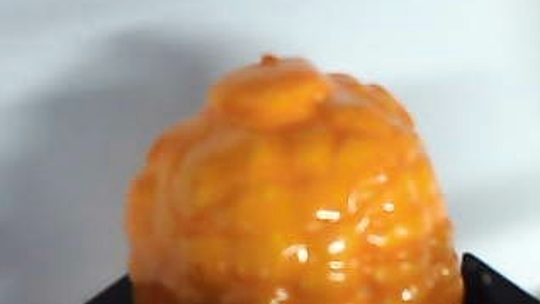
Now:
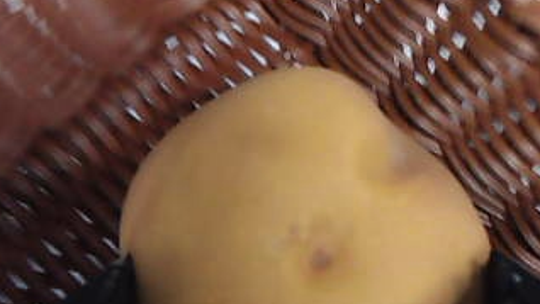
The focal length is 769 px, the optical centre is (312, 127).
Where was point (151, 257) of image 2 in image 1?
moved
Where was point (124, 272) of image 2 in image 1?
on the gripper
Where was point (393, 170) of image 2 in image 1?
moved
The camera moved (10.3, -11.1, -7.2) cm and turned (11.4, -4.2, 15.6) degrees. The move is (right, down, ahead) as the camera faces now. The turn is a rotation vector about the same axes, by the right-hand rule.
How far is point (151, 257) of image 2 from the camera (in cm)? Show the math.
Same point in image 1: it moved, so can't triangulate
Estimated depth ≈ 12.0 cm
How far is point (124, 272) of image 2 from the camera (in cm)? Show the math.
Same point in image 1: it moves with the camera, so can't triangulate
Estimated depth ≈ 12.2 cm
